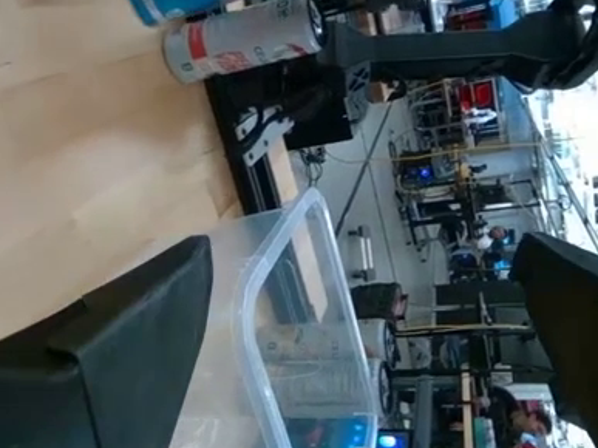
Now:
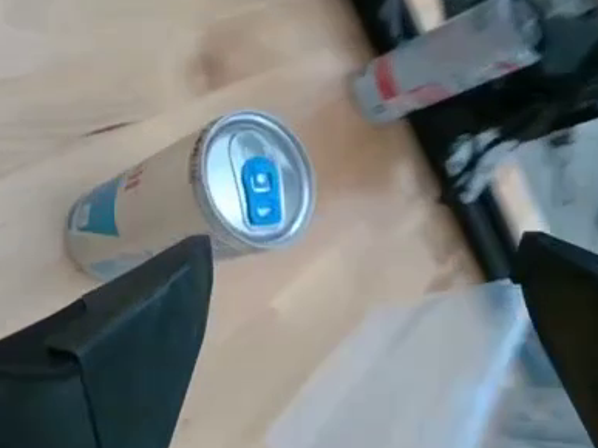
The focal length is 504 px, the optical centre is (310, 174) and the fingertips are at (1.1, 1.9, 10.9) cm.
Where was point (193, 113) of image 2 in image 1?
[17, 20]
